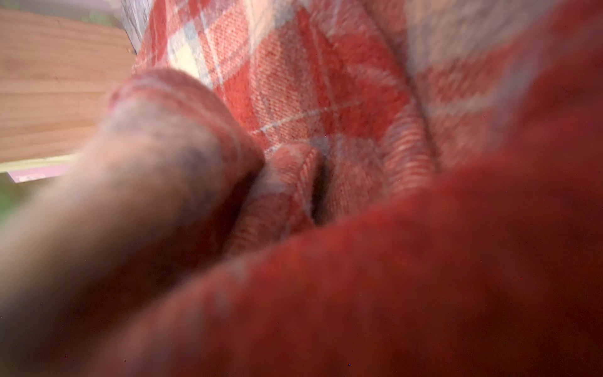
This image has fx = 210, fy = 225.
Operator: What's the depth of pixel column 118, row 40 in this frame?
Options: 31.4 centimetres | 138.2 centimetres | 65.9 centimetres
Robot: 31.4 centimetres
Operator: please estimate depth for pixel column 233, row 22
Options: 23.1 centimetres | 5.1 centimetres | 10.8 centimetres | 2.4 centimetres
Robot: 10.8 centimetres
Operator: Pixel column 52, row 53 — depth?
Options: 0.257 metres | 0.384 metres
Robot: 0.257 metres
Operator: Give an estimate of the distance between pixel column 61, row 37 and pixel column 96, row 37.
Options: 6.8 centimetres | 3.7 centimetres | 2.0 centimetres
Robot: 3.7 centimetres
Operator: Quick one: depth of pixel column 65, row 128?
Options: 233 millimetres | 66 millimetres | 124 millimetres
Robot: 233 millimetres
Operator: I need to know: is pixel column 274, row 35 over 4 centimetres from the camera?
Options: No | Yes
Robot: Yes
